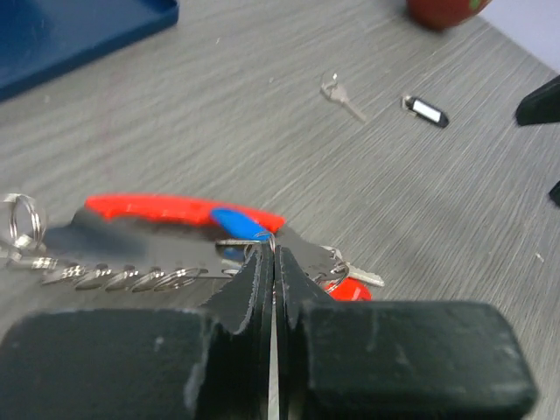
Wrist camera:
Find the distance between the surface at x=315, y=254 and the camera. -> roughly 0.198 meters
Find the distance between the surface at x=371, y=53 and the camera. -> roughly 0.375 meters
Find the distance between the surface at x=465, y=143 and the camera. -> roughly 0.342 meters
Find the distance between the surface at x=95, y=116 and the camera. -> roughly 0.238 meters
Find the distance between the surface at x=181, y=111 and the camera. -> roughly 0.261 meters
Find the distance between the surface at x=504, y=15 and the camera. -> roughly 0.512 meters
